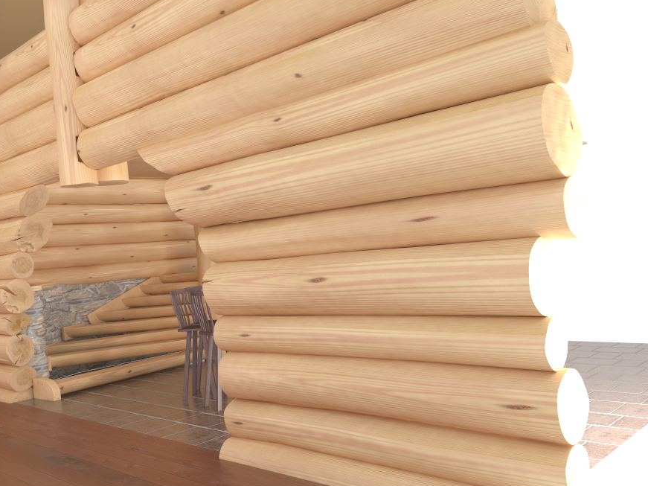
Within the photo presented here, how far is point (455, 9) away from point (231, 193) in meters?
2.23

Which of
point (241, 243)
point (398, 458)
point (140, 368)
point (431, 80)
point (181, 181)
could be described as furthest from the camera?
point (140, 368)

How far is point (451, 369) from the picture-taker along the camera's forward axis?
409 centimetres

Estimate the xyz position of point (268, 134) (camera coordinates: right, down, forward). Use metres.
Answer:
(-0.43, -0.83, 5.06)

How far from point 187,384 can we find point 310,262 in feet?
12.3

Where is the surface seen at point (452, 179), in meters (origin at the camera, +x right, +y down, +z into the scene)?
(0.77, -0.38, 3.99)

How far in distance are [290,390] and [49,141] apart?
468cm

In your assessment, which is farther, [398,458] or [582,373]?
[582,373]

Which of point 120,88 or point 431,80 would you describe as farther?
point 120,88

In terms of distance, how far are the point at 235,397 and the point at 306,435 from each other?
0.93 metres

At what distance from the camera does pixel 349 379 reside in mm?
4538

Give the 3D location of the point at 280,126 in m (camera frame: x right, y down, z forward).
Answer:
(-0.32, -0.87, 4.94)

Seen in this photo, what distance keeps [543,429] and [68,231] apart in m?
8.78

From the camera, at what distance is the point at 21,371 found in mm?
8649

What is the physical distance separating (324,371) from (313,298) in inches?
20.7

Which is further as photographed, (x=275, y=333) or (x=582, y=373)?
(x=582, y=373)

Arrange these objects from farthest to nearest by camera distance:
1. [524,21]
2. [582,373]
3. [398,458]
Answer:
[582,373] → [398,458] → [524,21]

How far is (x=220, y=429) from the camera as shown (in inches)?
252

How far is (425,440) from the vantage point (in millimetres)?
4199

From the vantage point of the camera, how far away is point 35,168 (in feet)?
25.3

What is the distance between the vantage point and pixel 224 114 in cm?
540

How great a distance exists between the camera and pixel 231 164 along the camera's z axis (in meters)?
5.35

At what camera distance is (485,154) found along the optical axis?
3756mm
